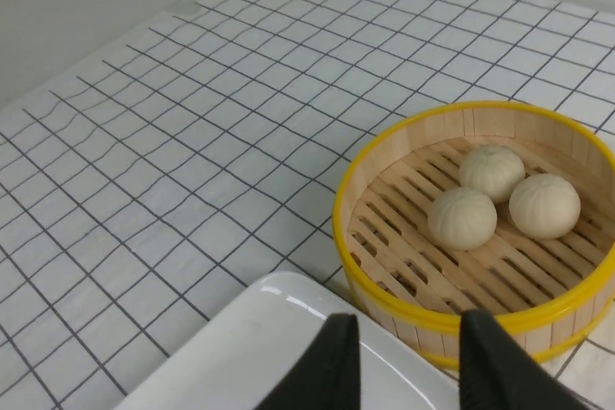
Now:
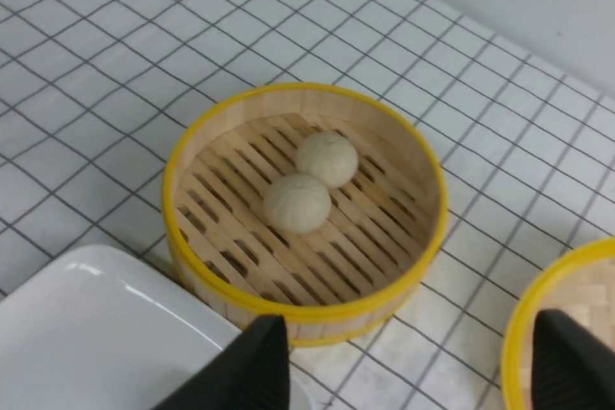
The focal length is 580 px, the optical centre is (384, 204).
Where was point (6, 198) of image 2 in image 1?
[216, 241]
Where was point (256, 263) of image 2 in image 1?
[425, 281]
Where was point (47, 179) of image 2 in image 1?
[248, 222]
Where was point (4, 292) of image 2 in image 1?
[208, 318]
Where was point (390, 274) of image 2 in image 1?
[571, 286]
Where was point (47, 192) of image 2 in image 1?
[248, 234]
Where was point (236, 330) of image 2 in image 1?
[404, 346]
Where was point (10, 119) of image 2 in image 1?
[222, 178]
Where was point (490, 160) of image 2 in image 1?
out of view
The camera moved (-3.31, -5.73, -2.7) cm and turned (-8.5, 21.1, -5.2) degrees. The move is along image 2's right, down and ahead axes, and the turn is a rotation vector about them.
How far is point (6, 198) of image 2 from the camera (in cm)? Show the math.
Match in image 1: (216, 241)
Lens distortion: small
Without the rotation = (216, 241) rotated by (8.5, -21.1, 5.2) degrees = (-58, 123)
Disparity in y = 123 - 198 = -75 px
Pixels from centre = 123 - 204 = -81 px
Depth = (focal length × move down - pixels from centre × move ahead) / disparity = (580 × (-5.73) - (-81) × (-2.7)) / (-75) = (-3323.4 - 218.7) / (-75) = -3542.1 / (-75) = 47.2 cm
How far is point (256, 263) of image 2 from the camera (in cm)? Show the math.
Match in image 1: (425, 281)
Lens distortion: small
Without the rotation = (425, 281) rotated by (8.5, -21.1, 5.2) degrees = (203, 189)
Disparity in y = 189 - 263 = -74 px
Pixels from centre = 189 - 204 = -15 px
Depth = (focal length × move down - pixels from centre × move ahead) / disparity = (580 × (-5.73) - (-15) × (-2.7)) / (-74) = (-3323.4 - 40.5) / (-74) = -3363.9 / (-74) = 45.5 cm
